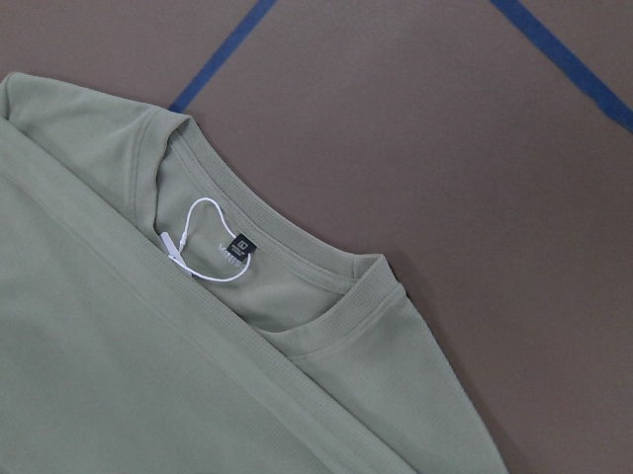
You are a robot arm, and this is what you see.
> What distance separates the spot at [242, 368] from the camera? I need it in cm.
Around 31.0 centimeters.
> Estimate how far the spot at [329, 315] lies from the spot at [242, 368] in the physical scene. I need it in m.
I get 0.074 meters.
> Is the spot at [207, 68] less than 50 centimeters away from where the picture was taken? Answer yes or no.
Yes
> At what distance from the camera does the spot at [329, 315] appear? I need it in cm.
Looks like 28.8 centimeters.
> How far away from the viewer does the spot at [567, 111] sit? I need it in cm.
Somewhere near 24.1 centimeters.
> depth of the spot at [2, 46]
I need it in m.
0.369 meters from the camera.
